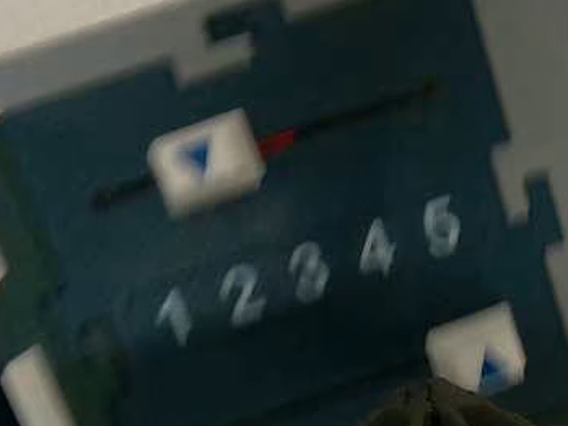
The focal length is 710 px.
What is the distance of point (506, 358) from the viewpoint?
5.93 inches

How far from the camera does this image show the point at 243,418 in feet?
0.51

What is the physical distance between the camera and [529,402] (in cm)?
15.2

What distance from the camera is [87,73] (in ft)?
0.49

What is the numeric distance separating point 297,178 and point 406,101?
0.03m

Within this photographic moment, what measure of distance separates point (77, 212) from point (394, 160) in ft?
0.22

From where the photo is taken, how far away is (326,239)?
151mm

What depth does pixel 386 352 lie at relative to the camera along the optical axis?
15.2 centimetres

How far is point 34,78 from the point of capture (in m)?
0.15

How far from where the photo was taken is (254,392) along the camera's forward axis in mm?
153

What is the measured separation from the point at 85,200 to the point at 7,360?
38 mm

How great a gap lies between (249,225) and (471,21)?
0.206 ft

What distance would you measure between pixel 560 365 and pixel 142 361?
93mm

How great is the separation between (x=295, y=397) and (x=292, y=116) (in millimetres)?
60

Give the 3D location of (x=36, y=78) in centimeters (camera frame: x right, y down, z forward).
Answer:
(-4.8, -2.6, 15.1)

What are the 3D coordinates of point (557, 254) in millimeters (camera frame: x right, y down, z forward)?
(61, 9, 150)

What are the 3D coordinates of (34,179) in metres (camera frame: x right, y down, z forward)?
(-0.050, -0.006, 0.152)

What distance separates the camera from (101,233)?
0.500 feet
